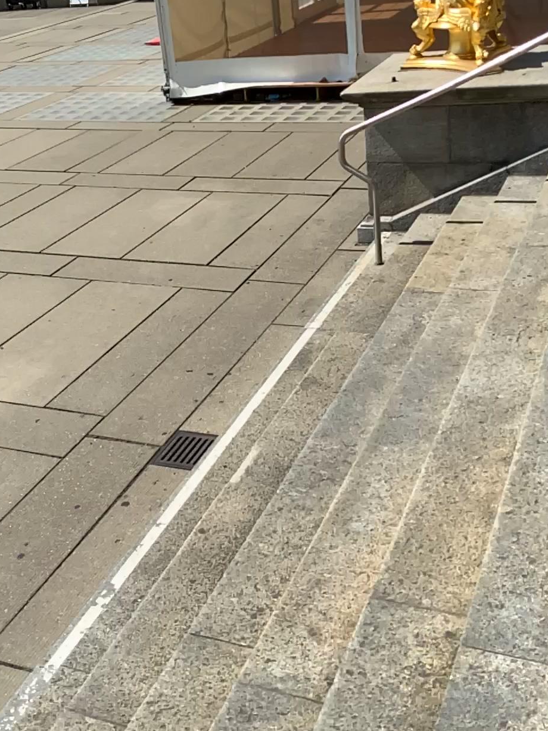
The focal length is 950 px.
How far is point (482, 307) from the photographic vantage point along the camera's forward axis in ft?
14.3

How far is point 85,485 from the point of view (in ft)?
14.7

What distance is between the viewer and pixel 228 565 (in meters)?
3.33

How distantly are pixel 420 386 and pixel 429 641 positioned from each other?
1.56 metres

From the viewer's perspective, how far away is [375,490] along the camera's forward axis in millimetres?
3301

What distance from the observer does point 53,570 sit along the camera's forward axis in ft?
12.9

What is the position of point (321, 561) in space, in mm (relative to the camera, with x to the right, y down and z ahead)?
(148, 609, 3047)

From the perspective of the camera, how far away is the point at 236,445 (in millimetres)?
4323

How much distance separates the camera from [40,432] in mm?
5013

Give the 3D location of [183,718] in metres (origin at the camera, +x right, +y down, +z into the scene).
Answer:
(-0.25, 0.95, 2.65)

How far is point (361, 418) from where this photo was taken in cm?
391

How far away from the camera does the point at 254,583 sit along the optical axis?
313 cm

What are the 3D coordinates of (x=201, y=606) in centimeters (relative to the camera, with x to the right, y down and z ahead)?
(-24, 77, 315)
